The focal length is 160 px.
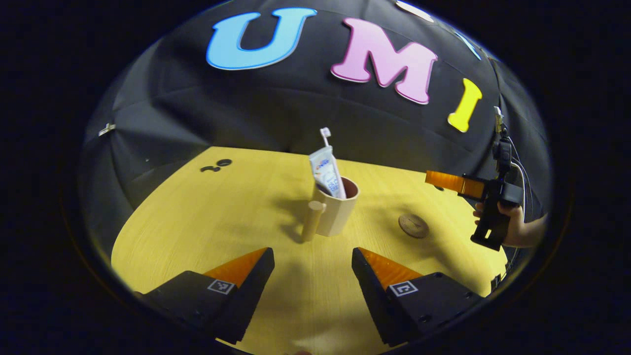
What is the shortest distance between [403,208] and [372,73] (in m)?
0.449

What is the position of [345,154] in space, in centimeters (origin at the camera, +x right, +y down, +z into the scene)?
(11.2, -10.7, 55.4)

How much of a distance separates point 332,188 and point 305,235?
97 mm

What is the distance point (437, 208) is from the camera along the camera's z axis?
391 mm

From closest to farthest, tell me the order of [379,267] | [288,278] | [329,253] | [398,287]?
[398,287]
[379,267]
[288,278]
[329,253]

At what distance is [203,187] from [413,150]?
712 millimetres

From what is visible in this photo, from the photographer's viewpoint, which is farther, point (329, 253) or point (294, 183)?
point (294, 183)

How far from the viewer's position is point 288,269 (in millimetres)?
197

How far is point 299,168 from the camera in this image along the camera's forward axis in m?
0.485

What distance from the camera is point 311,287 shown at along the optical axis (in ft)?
0.571

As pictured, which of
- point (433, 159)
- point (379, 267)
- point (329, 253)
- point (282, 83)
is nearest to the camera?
point (379, 267)

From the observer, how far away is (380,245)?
265mm

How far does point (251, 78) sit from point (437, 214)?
722 millimetres

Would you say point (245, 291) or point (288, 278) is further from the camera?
point (288, 278)

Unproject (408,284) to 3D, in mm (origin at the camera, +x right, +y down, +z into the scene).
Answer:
(57, 72, 62)

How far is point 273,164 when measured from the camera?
0.475 meters

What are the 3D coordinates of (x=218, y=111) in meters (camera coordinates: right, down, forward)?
(-0.325, -0.262, 0.411)

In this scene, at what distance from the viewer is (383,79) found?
13.35 inches

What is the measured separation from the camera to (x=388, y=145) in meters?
0.520

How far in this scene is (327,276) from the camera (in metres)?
0.194

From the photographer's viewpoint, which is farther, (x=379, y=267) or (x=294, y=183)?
(x=294, y=183)

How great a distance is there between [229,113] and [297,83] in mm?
244

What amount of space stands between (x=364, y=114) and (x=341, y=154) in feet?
0.603
